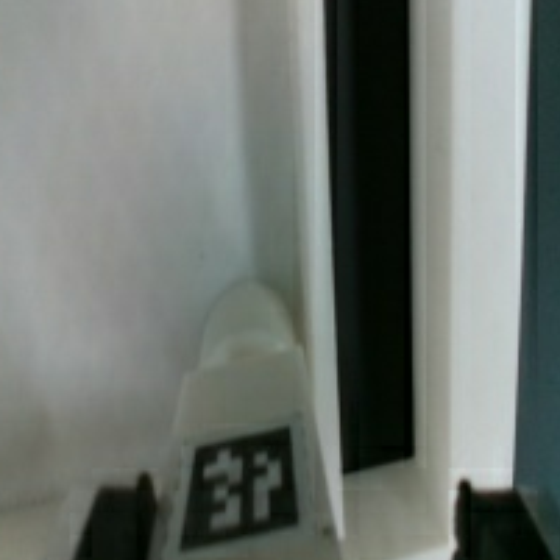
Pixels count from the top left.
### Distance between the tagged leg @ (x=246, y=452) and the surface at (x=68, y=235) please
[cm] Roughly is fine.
My estimate is 9 centimetres.

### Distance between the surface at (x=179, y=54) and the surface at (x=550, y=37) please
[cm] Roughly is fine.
My estimate is 12 centimetres.

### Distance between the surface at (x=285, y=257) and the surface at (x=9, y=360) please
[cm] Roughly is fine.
My estimate is 9 centimetres.

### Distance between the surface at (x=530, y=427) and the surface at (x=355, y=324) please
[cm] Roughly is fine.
My estimate is 7 centimetres.

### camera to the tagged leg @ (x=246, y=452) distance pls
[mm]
It's 78 millimetres away.

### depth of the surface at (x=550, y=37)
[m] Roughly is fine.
Approximately 0.14 metres.

